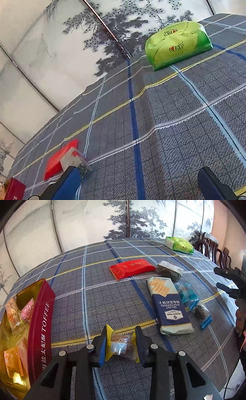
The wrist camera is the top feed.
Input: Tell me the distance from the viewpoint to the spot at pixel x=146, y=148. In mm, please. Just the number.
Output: 171
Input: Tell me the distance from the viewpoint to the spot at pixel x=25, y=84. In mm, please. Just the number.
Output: 748
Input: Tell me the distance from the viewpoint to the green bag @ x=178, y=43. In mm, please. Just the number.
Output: 269
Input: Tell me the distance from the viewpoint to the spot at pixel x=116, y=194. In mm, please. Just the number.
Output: 145
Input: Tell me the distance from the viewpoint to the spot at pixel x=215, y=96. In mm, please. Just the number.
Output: 163
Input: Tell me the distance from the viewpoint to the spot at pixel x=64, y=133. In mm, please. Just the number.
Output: 401
